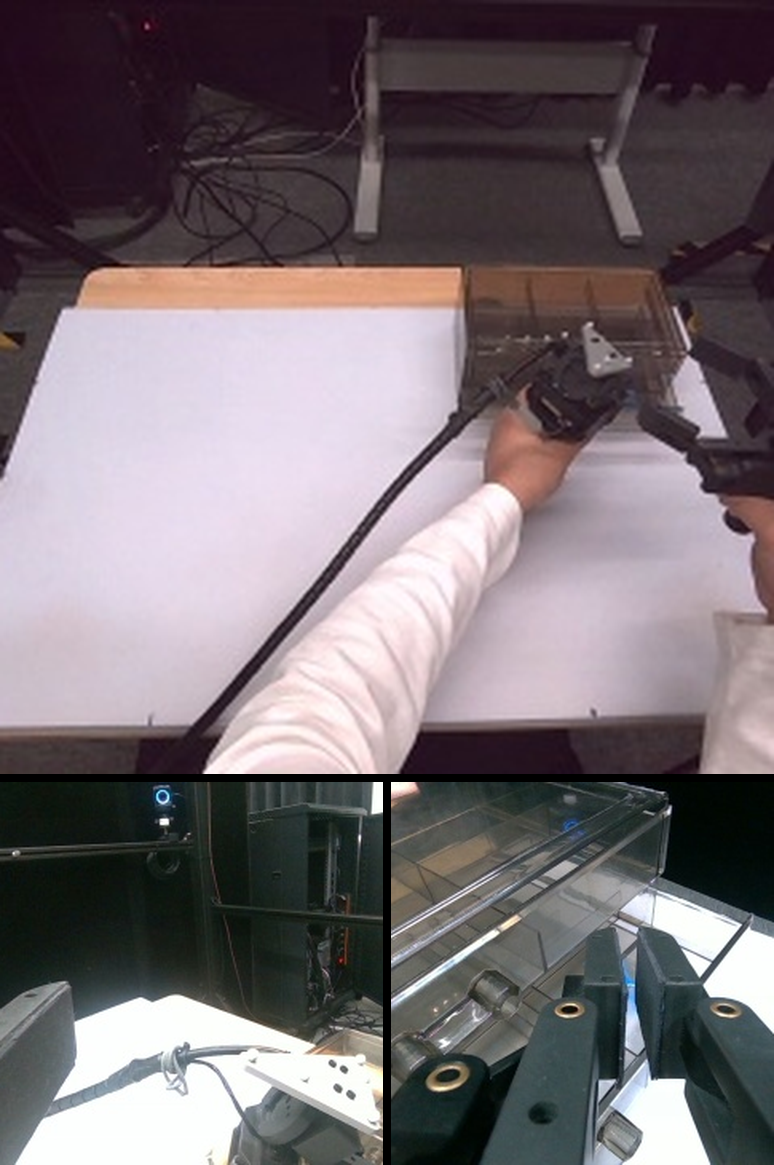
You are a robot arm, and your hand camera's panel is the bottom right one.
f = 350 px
Operator: Please tell me the depth of the point at x=599, y=851 as seen from the camera. In meters, please. Leave out the unit.
Robot: 0.120
Operator: Please tell me the depth of the point at x=394, y=1066 as seen from the camera. In meters, please. Leave out the unit.
Robot: 0.075
Operator: Tell me how far it is between the point at x=616, y=846 and the point at x=623, y=899. In meters, please. Leave out the unit.
Robot: 0.025
Operator: The point at x=705, y=1085 and the point at x=599, y=851: distance? In meters, please. Leave out the unit.
Robot: 0.086
Operator: hey which is further back, the point at x=705, y=1085 or the point at x=758, y=937
Robot: point at x=758, y=937
Operator: Please tell me the depth of the point at x=664, y=1132 as seen from the camera. In meters, please. Leave out the unit.
Robot: 0.150
